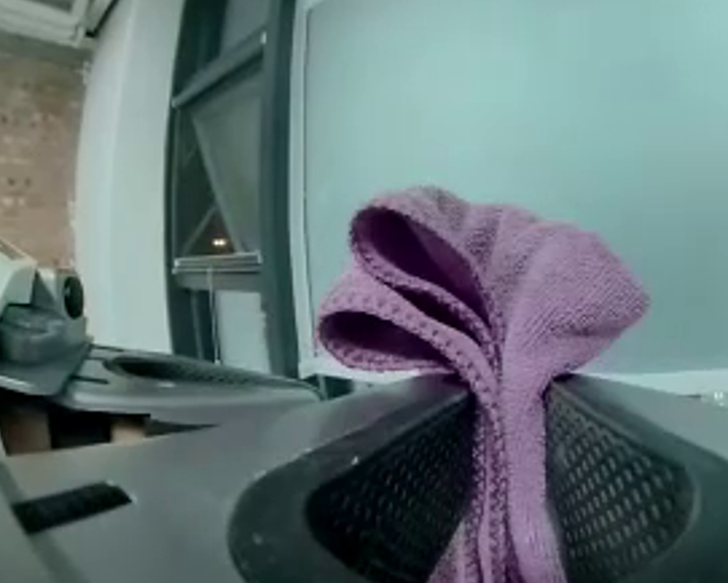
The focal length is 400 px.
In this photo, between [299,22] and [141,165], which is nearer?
[299,22]

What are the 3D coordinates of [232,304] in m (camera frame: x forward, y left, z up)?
(1.912, 0.581, -0.069)

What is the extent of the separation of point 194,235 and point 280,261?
828mm

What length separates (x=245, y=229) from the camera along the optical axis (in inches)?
66.37

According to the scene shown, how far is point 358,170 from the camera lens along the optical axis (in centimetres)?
115.2

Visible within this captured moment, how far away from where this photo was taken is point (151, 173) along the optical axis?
1.870 meters

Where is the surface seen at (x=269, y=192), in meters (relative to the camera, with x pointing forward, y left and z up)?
(1.276, 0.297, 0.293)

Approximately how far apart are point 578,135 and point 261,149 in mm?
977

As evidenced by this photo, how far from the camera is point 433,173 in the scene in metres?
0.968

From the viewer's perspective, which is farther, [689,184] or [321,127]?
[321,127]

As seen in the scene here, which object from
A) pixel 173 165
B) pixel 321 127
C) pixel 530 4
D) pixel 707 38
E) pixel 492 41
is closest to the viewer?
pixel 707 38

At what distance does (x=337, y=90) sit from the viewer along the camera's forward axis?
118.6 centimetres

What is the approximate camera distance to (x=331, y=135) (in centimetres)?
122.1

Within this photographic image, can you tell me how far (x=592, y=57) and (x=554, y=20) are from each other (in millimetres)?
136

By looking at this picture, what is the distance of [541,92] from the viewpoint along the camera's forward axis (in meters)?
0.735

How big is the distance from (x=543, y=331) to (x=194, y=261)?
6.228ft

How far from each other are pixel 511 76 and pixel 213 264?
1.374 m

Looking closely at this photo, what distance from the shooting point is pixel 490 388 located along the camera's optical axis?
9.7 cm

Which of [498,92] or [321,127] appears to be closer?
[498,92]

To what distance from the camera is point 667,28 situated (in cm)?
51.4

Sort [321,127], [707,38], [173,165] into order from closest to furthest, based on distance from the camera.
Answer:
[707,38] < [321,127] < [173,165]

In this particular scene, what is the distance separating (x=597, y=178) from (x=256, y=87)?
4.316 ft

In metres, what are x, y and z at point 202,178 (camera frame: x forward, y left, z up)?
(1.910, 0.768, 0.486)
